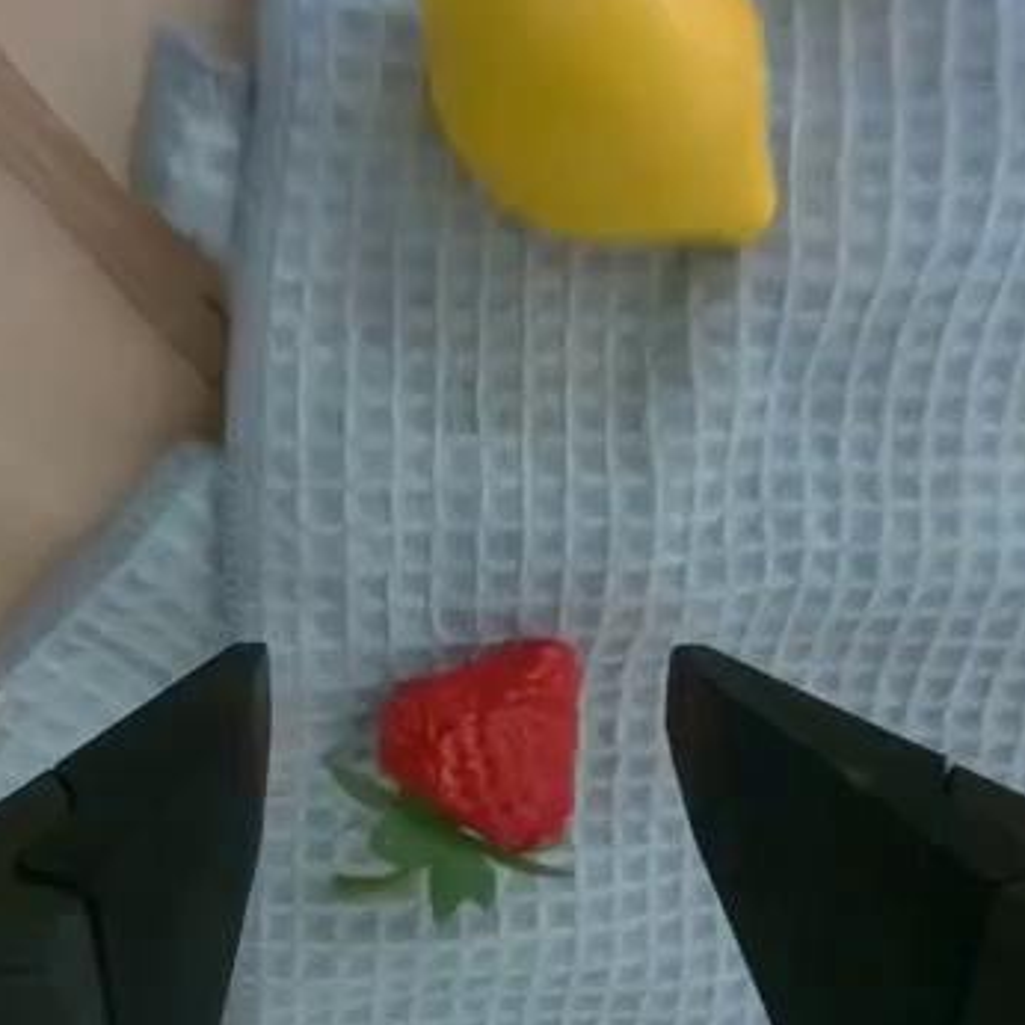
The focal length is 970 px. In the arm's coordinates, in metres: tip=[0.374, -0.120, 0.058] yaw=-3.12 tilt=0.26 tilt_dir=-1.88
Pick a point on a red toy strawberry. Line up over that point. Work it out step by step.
Red toy strawberry: at (478, 736)
Where the gripper would land: (428, 586)
Error right in the picture ≈ 0.007 m
Error up in the picture ≈ -0.024 m
Picture right, in the arm's axes = (cos(yaw), sin(yaw)) = (cos(-3.12), sin(-3.12)) = (-1.000, -0.022)
Picture up, in the arm's axes = (-sin(yaw), cos(yaw)) = (0.022, -1.000)
Move = error right × picture right + error up × picture up = 0.007 × (-1.000, -0.022) + (-0.024) × (0.022, -1.000) = (-0.008, 0.024) m
New position = tip + move = (0.374, -0.120) + (-0.008, 0.024) = (0.366, -0.096) m
Length of the move = √((-0.008)² + 0.024²) = 0.025 m
Lined up to begin with (within 0.02 m)? 0.025 ≥ 0.02, so no
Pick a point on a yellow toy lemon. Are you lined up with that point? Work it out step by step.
Yellow toy lemon: at (596, 84)
Where the gripper would land: (428, 586)
Error right in the picture ≈ 0.022 m
Error up in the picture ≈ 0.079 m
Picture right, in the arm's axes = (cos(yaw), sin(yaw)) = (cos(-3.12), sin(-3.12)) = (-1.000, -0.022)
Picture up, in the arm's axes = (-sin(yaw), cos(yaw)) = (0.022, -1.000)
Move = error right × picture right + error up × picture up = 0.022 × (-1.000, -0.022) + 0.079 × (0.022, -1.000) = (-0.020, -0.079) m
New position = tip + move = (0.374, -0.120) + (-0.020, -0.079) = (0.354, -0.199) m
Length of the move = √((-0.020)² + (-0.079)²) = 0.081 m
Lined up (within 0.02 m)? 0.081 ≥ 0.02, so no
